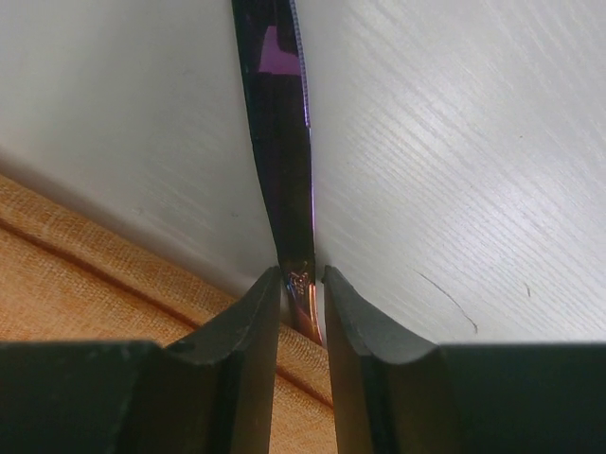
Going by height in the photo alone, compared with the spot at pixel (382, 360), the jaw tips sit higher.
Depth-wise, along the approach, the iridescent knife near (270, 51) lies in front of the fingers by 3.5 cm.
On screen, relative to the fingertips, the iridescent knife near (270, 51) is higher.
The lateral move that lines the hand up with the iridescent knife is 1.0 cm to the left.
